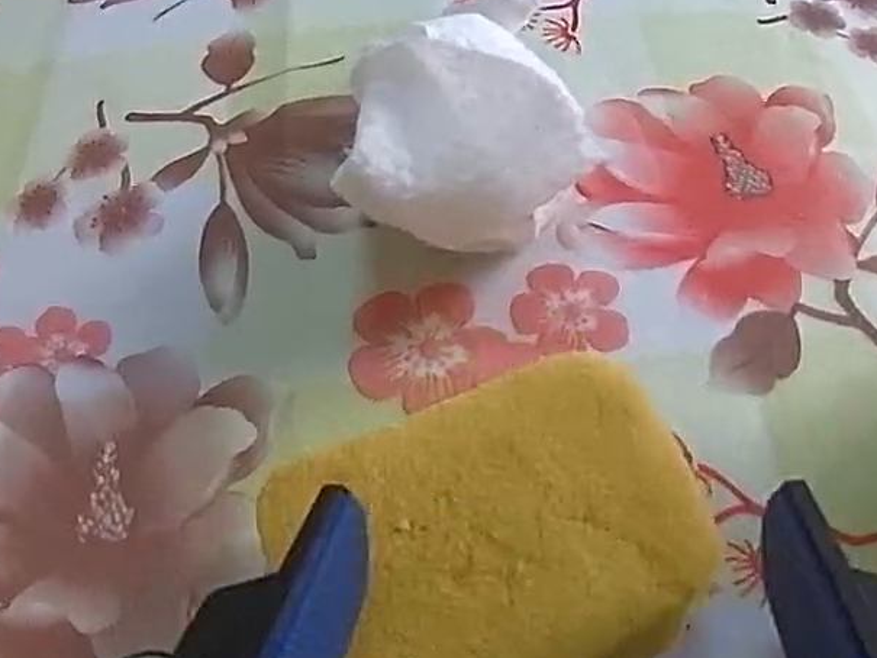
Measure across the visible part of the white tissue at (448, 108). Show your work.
True span ~ 3.9 cm
Edge pixels: (355, 134), (560, 79)
Apparent span = sqrt((560 - 355)**2 + (134 - 79)**2) = 212 px
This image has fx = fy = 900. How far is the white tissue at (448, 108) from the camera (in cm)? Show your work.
Depth = focal length * true span / apparent span = 900 * 3.9 / 212 = 16.6 cm
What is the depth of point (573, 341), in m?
0.187
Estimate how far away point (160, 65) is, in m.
0.225
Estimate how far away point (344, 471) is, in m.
0.133
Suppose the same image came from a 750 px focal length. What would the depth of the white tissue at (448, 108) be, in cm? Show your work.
Depth = focal length * true span / apparent span = 750 * 3.9 / 212 = 13.8 cm
